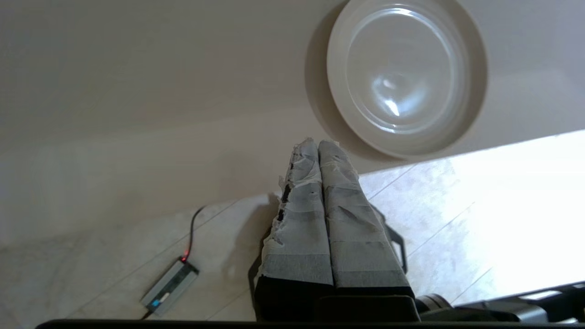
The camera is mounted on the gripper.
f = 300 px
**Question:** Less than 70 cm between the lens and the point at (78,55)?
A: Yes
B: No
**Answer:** A

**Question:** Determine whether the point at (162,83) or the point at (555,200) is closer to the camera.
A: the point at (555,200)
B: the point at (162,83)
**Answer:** B

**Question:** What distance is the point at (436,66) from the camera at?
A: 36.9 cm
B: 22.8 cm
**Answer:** A

